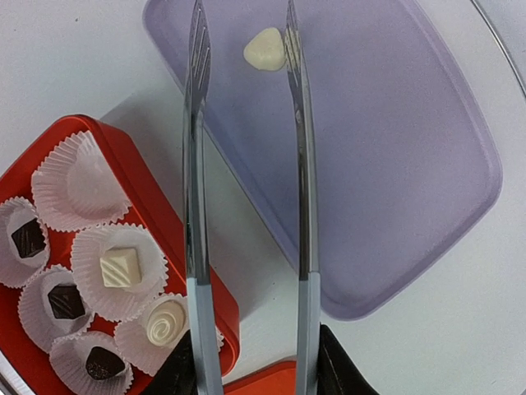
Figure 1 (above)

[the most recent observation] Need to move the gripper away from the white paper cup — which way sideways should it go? Right
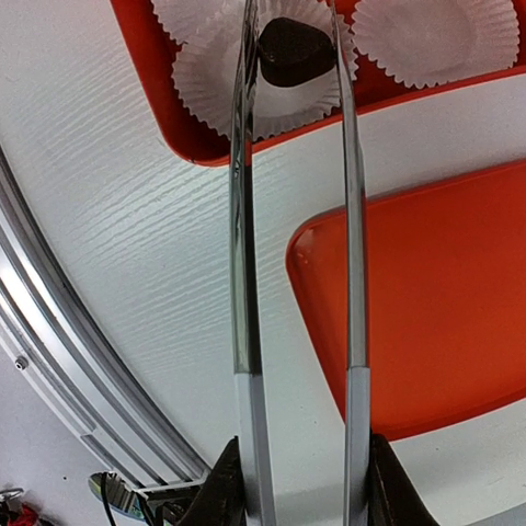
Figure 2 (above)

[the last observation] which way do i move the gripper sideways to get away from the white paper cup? Left
